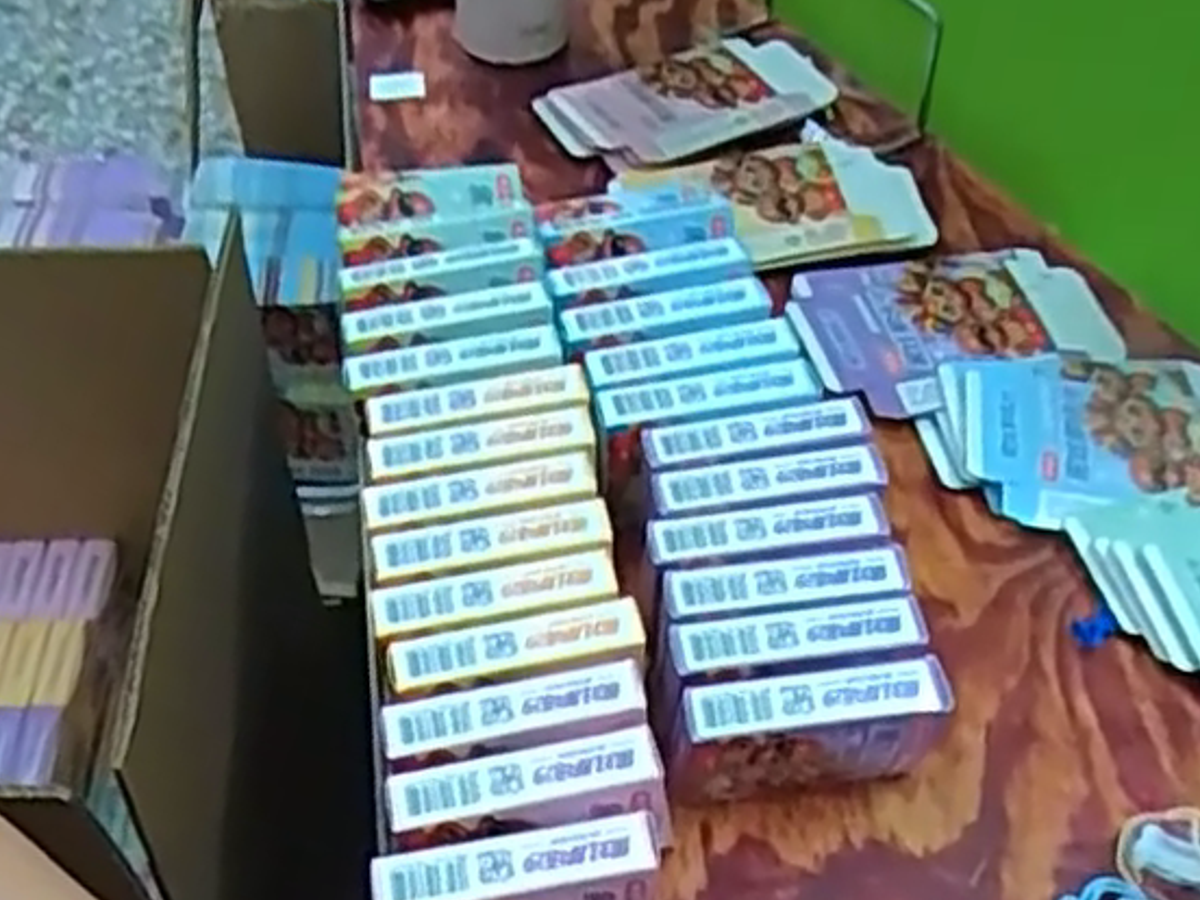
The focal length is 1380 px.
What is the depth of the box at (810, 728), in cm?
50.8
